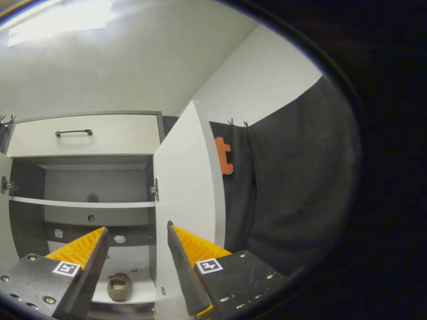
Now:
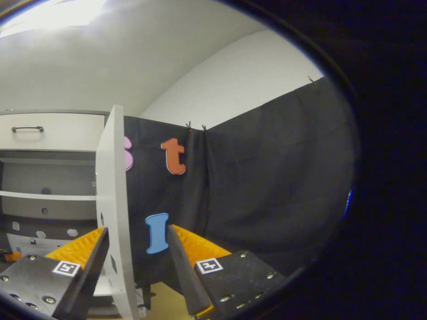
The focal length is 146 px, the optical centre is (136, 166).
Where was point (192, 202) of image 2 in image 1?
[241, 203]
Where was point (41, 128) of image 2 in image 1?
[89, 131]
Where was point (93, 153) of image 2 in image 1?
[150, 156]
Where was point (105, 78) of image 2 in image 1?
[136, 80]
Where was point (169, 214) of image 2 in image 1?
hidden
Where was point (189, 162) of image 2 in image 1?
[236, 161]
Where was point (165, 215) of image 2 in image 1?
hidden
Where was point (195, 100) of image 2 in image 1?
[231, 95]
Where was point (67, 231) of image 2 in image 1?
[114, 238]
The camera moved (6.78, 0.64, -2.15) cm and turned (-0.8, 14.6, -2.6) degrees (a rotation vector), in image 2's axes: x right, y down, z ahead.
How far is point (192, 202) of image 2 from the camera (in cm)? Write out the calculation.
Match in image 1: (241, 203)
Lens distortion: too large to triangulate
Depth ≈ 86.4 cm
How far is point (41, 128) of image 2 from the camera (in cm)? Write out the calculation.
Match in image 1: (89, 131)
Lens distortion: too large to triangulate
Depth ≈ 36.3 cm
